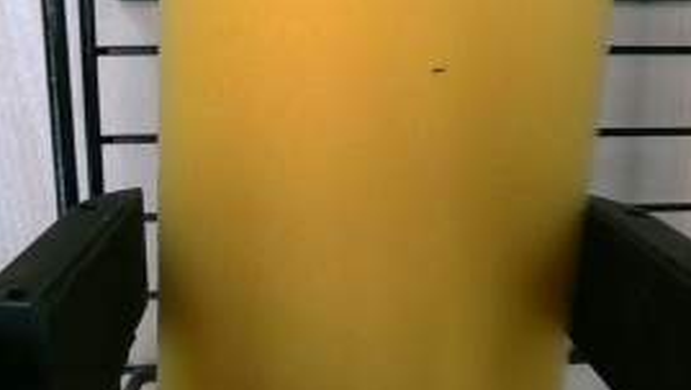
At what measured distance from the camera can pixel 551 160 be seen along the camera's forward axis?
0.296 feet

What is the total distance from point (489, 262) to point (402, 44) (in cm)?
3.8

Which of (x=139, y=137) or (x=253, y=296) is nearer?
(x=253, y=296)

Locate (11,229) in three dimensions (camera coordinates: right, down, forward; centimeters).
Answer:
(-9.3, 1.0, 14.8)

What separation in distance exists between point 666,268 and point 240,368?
0.198 feet

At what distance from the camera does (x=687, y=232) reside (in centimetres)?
17.9

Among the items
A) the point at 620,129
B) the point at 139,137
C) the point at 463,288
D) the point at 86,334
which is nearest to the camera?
the point at 86,334

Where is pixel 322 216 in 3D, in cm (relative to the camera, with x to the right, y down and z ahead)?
(-0.4, 0.3, 8.3)

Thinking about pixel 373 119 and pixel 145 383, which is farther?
pixel 145 383

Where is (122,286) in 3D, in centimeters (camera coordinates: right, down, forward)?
(-3.3, 1.4, 8.1)

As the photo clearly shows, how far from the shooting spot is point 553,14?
8.8 centimetres

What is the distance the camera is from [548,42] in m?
0.089

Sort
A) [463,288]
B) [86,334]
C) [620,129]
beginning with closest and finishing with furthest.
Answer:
1. [86,334]
2. [463,288]
3. [620,129]

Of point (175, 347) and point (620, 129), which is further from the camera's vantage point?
point (620, 129)

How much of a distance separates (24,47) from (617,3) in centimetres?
16.2

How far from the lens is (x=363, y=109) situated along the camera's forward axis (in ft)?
0.275

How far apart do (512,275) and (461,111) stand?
0.096 feet

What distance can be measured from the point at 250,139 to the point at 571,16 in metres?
0.053

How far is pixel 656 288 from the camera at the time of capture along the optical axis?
0.075 m

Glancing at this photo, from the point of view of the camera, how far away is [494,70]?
87 millimetres

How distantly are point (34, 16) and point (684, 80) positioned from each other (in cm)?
18.1

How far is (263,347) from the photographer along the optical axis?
0.269 ft

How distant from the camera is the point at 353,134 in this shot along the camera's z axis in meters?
0.084
